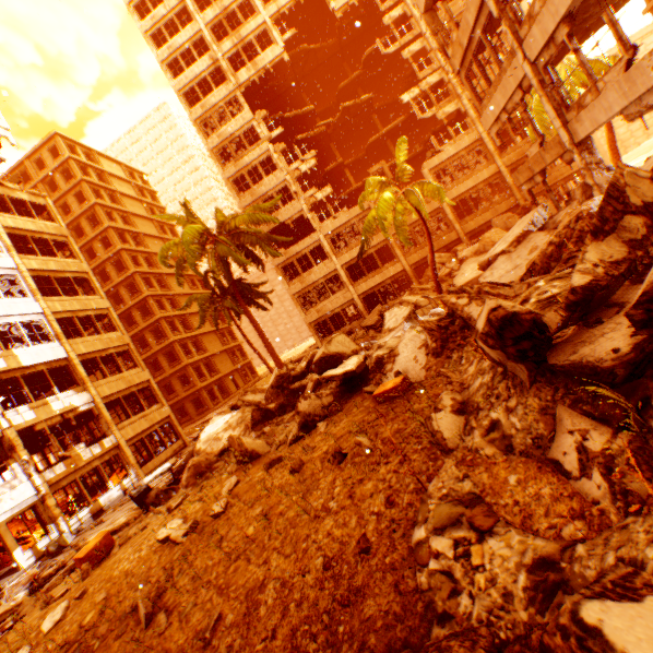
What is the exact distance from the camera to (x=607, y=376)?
2.68m

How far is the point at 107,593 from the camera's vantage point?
5811 mm

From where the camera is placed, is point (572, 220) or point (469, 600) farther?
point (572, 220)

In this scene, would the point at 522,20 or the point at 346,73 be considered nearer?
the point at 522,20

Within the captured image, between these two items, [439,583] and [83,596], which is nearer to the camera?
[439,583]

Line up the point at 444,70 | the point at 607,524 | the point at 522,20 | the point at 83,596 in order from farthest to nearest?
the point at 444,70
the point at 522,20
the point at 83,596
the point at 607,524

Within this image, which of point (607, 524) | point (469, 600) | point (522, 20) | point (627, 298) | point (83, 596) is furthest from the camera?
point (522, 20)

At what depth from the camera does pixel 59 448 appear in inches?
697

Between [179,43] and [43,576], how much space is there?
1527 inches

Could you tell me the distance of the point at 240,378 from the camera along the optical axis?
1949 inches

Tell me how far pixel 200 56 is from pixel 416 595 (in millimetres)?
43167

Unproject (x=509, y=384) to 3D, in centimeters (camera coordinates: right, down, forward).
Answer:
(188, 60, 361)

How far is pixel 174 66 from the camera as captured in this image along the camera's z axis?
107ft

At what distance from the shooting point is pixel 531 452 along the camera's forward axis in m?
3.19

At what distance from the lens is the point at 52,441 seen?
695 inches

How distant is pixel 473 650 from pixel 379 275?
94.8 ft

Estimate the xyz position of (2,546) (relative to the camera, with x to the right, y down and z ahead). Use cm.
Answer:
(-1753, 1190, 1877)

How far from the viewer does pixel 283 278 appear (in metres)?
31.7

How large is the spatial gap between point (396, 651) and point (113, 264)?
152 feet

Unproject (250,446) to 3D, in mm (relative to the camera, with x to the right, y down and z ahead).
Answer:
(-1660, 2608, 7617)

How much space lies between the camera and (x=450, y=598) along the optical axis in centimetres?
267

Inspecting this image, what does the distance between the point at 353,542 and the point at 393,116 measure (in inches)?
1713

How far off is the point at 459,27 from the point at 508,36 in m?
4.06
